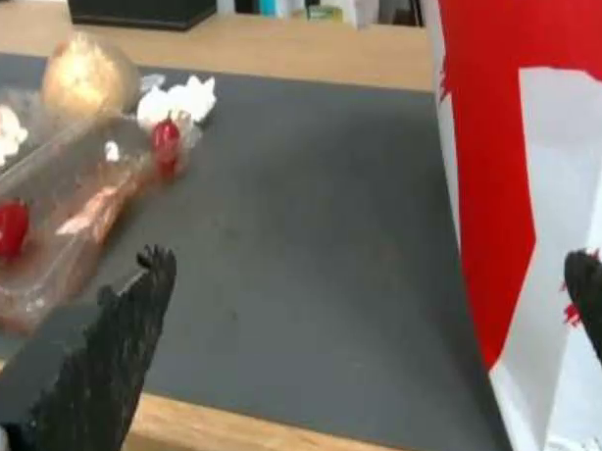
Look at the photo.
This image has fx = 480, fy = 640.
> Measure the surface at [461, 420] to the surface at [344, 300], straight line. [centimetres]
9.4 cm
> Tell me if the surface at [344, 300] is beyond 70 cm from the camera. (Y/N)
N.
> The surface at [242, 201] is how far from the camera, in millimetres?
The surface at [242, 201] sits about 385 mm away.
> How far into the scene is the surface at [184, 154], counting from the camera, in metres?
Approximately 0.415 m.
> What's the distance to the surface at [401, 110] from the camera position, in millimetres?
About 513 mm from the camera.
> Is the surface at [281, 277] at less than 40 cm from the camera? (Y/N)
Y.
